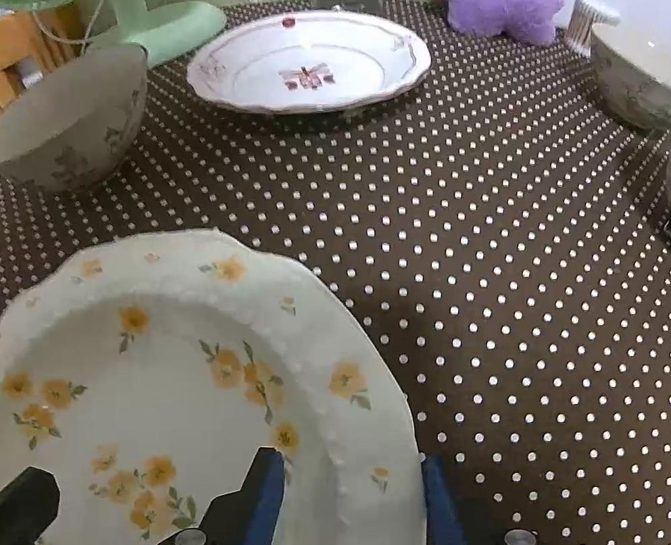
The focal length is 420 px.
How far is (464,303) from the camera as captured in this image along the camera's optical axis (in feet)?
0.615

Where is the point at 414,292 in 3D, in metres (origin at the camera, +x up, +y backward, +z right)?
(-0.009, -0.191, 0.037)

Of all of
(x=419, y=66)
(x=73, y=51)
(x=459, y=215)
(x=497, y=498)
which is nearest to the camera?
(x=497, y=498)

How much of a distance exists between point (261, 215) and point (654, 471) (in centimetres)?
23.9

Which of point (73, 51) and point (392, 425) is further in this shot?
point (73, 51)

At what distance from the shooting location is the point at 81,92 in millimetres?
243

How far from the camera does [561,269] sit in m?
0.199

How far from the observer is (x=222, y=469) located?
133 millimetres

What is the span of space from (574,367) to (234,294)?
0.502 ft

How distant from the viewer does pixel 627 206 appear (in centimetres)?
22.9

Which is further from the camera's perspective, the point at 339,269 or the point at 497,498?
the point at 339,269

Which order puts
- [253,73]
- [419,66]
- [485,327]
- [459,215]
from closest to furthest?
[485,327] < [459,215] < [419,66] < [253,73]

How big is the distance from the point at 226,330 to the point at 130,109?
0.159m

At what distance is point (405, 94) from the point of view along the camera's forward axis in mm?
289

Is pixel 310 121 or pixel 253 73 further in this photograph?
pixel 253 73

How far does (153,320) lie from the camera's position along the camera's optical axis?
0.152 meters

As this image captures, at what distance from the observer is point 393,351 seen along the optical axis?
0.175 m

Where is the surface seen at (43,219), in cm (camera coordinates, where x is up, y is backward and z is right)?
(4.7, -23.7, -20.1)

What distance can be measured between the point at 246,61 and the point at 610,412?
34.4 cm

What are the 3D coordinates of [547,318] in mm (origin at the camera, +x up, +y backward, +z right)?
(-19, -183, 103)

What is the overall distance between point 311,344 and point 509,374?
0.093 meters

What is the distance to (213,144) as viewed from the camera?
0.260 m

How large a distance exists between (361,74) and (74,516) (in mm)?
325
